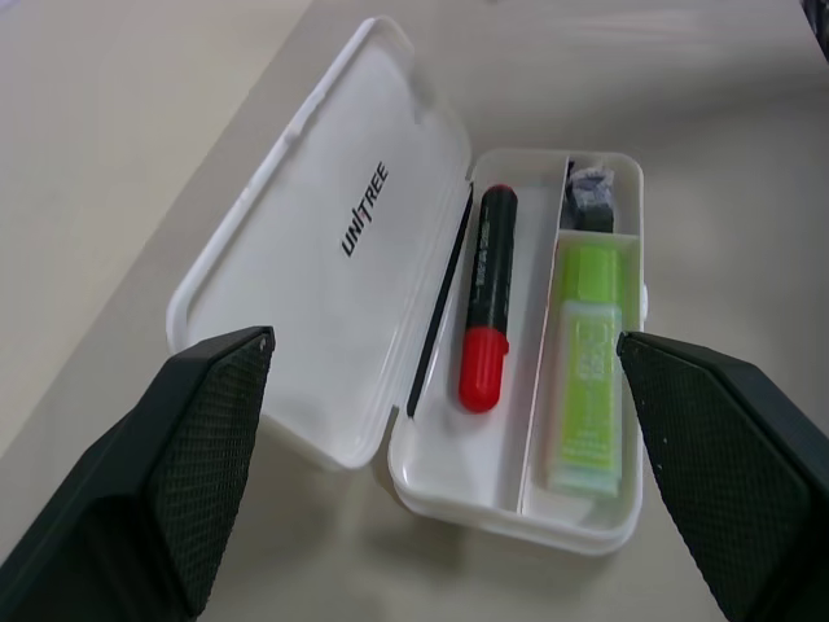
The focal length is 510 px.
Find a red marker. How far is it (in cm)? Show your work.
Pixel: (487, 311)
Endpoints: (469, 297), (507, 301)
Size in the image = sqrt((507 - 469)^2 + (301 - 297)^2) = 38 px
Physical size ≈ 1.7 cm
Depth = focal length * physical size / size in the image = 510 * 1.7 / 38 = 22.8 cm
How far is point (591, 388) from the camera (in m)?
0.192
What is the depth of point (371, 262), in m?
0.193
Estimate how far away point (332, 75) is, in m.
0.182
